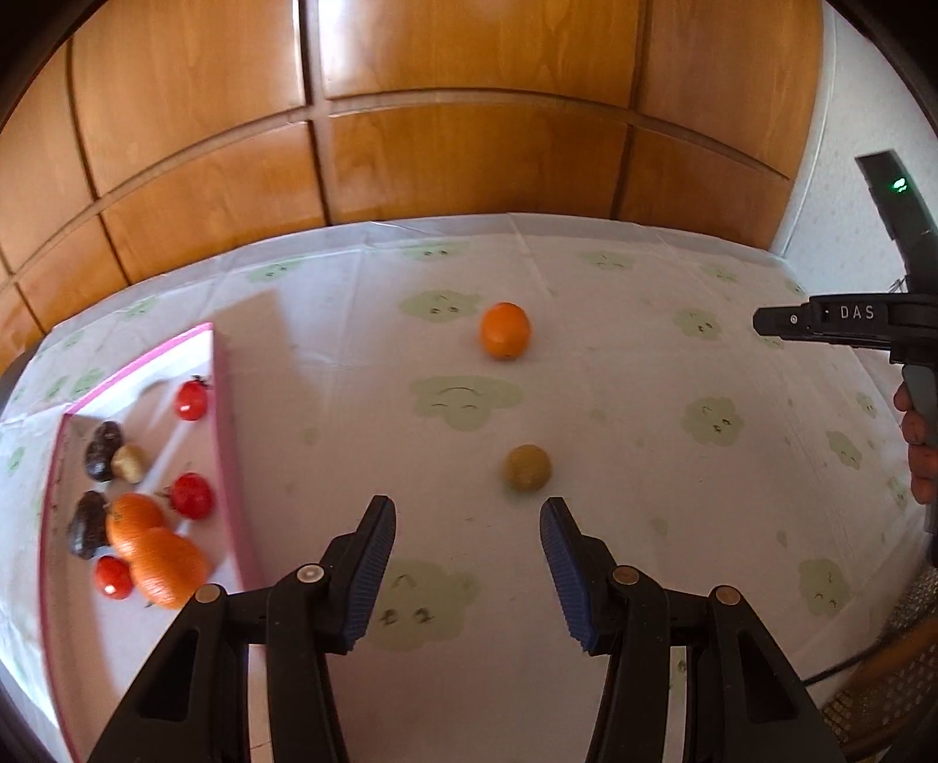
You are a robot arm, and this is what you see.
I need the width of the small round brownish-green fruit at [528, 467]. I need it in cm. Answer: 2.5 cm
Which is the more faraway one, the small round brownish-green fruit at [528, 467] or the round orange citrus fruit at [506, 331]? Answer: the round orange citrus fruit
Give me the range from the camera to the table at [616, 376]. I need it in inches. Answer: 9.4 in
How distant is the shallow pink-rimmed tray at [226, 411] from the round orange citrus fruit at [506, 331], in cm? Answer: 19.1 cm
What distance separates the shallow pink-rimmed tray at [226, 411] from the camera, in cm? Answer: 19.7 cm
